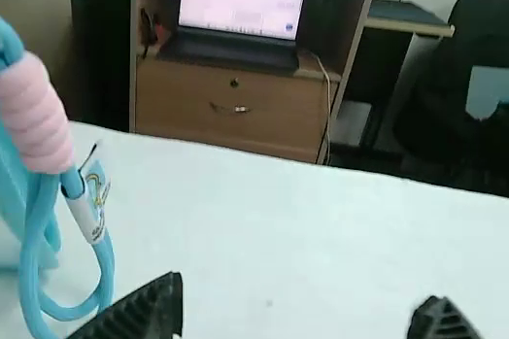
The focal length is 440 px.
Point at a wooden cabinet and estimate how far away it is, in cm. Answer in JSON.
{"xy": [228, 104], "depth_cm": 118.4}
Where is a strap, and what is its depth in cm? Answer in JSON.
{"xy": [30, 269], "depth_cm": 16.4}
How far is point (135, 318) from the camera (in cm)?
11.0
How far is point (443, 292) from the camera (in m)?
0.25
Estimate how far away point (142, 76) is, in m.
1.17
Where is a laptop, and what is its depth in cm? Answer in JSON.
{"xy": [243, 16], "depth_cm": 127.1}
